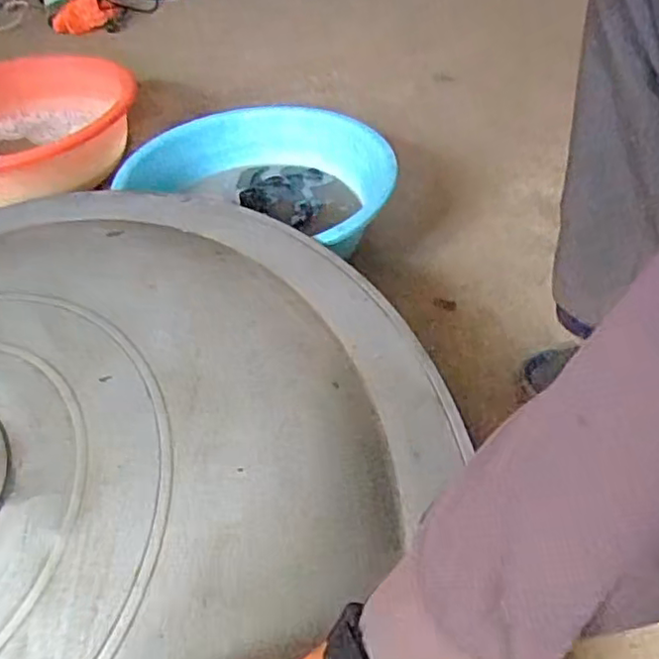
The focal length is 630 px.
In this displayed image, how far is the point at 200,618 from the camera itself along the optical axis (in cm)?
39.2

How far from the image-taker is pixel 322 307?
0.588 m

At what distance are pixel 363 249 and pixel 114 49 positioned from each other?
1105 millimetres

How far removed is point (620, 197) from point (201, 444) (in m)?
0.334

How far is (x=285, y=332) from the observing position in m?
0.546

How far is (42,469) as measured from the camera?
44.1 cm

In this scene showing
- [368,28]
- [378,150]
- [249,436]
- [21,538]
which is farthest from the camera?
[368,28]

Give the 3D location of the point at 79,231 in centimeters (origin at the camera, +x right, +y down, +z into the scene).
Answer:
(-26.7, -10.5, 65.3)

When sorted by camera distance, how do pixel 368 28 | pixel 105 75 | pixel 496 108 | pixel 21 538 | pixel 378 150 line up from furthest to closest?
pixel 368 28 > pixel 496 108 > pixel 105 75 > pixel 378 150 > pixel 21 538

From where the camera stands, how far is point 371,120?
112.6cm

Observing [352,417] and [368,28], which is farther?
[368,28]

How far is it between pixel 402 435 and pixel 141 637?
0.762ft

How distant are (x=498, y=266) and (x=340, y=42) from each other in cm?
114.6

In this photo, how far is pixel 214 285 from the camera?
0.571m

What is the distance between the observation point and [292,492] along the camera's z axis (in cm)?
45.3

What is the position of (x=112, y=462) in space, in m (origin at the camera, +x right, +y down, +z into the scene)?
(-0.153, 0.093, 0.443)

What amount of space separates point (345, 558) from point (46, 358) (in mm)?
281

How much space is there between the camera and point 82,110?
1097 millimetres

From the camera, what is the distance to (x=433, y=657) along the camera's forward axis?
0.265 meters

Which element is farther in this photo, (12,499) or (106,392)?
(106,392)

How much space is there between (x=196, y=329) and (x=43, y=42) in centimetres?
132.6

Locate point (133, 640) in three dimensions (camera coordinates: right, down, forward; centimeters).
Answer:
(-11.6, 18.3, 38.2)

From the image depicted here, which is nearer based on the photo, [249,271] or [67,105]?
[249,271]
